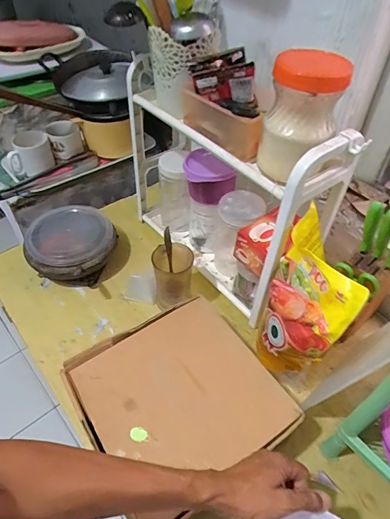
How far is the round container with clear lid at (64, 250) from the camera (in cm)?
81.0
